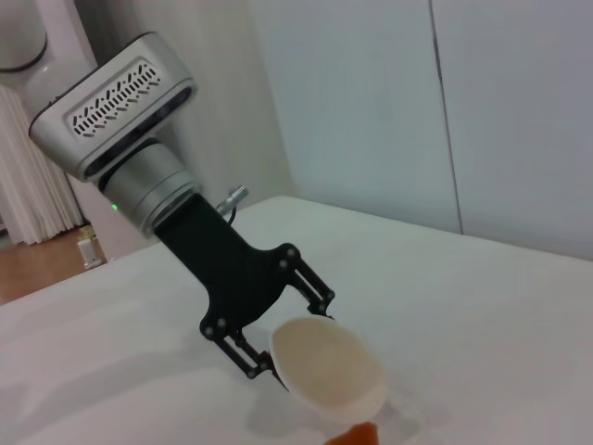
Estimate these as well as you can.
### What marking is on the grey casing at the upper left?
It has rows of short dark slots.

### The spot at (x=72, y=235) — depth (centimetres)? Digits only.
359.9

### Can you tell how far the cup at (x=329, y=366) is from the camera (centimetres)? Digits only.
37.3

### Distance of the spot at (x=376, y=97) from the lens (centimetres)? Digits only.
72.9

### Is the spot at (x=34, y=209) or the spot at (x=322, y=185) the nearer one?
spot at (x=322, y=185)

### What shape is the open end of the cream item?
It is a rounded oval.

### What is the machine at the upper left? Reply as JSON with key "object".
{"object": "robot arm"}

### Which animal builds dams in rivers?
The beaver

